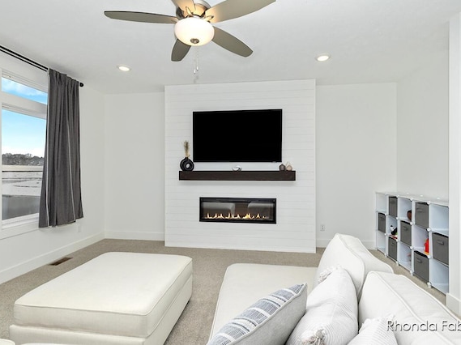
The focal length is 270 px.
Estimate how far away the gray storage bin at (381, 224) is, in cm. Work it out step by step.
Endpoints: (381, 212), (381, 232)
Actual size ~ 29.5 cm
Size in the image = 232 - 212 = 20 px
Depth = focal length * actual size / size in the image = 270 * 29.5 / 20 = 398.2 cm
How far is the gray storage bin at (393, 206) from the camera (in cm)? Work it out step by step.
Endpoints: (393, 196), (393, 216)
Actual size ~ 28.4 cm
Size in the image = 216 - 196 = 20 px
Depth = focal length * actual size / size in the image = 270 * 28.4 / 20 = 383.4 cm
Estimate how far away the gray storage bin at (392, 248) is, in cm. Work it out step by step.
Endpoints: (392, 237), (392, 259)
Actual size ~ 29.9 cm
Size in the image = 259 - 237 = 22 px
Depth = focal length * actual size / size in the image = 270 * 29.9 / 22 = 367.0 cm
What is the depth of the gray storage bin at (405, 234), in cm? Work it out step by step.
Endpoints: (405, 221), (405, 243)
Actual size ~ 28.1 cm
Size in the image = 243 - 221 = 22 px
Depth = focal length * actual size / size in the image = 270 * 28.1 / 22 = 344.9 cm
